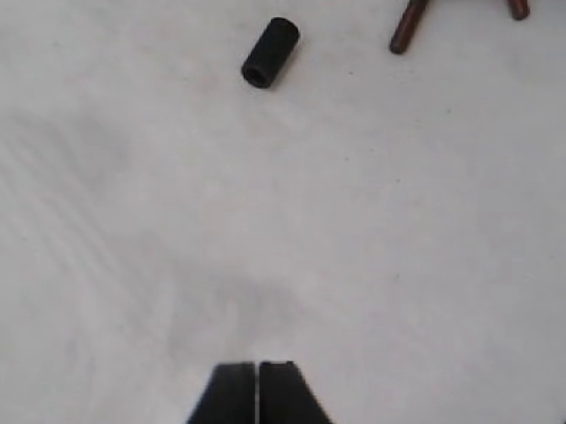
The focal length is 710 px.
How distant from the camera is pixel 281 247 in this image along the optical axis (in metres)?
0.346

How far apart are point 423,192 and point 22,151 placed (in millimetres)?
202

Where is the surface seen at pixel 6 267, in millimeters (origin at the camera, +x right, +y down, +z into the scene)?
(-127, 25, 320)

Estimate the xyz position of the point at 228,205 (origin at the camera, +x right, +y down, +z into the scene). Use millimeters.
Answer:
(-27, -3, 349)

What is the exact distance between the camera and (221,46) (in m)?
0.380

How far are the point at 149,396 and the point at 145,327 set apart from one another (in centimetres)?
3.1

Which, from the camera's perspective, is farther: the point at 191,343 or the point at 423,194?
the point at 423,194

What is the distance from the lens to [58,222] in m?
0.331

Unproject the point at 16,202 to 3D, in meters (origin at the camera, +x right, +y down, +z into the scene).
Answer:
(-0.126, -0.004, 0.331)

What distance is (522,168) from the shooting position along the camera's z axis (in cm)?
38.5

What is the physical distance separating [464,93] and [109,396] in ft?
0.802

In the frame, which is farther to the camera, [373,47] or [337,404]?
[373,47]

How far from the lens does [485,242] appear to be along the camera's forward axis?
1.201ft

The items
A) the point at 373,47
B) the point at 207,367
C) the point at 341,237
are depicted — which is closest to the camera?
the point at 207,367

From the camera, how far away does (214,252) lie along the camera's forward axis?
0.339 m

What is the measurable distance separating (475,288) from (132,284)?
168 mm

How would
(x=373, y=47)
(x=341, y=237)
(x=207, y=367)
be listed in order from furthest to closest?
(x=373, y=47)
(x=341, y=237)
(x=207, y=367)

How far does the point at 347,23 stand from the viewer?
399 millimetres

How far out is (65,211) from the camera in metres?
0.333

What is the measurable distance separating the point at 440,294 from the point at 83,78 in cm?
21.0

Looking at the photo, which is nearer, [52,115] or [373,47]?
[52,115]

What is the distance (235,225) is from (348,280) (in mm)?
61

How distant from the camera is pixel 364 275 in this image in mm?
348
